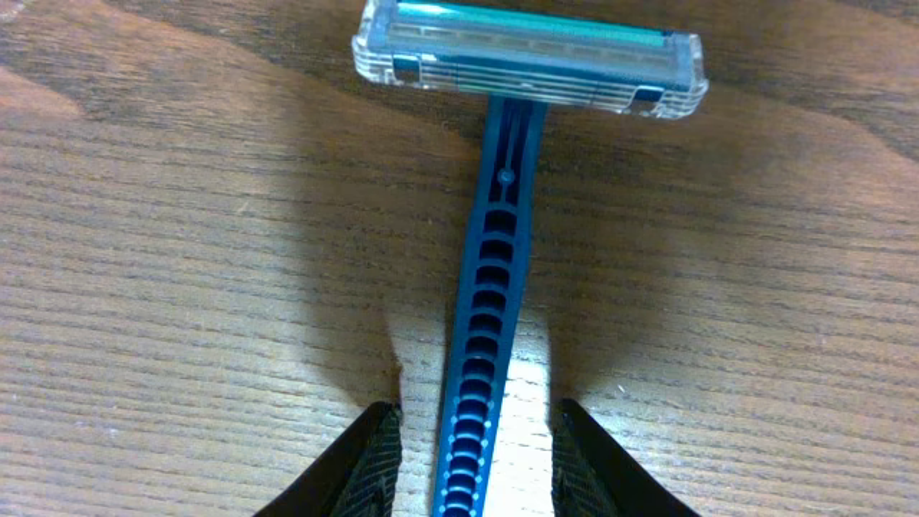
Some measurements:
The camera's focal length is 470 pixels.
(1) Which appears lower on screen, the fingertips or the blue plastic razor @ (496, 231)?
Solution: The fingertips
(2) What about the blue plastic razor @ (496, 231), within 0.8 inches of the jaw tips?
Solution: No
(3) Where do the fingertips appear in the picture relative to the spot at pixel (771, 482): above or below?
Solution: Above
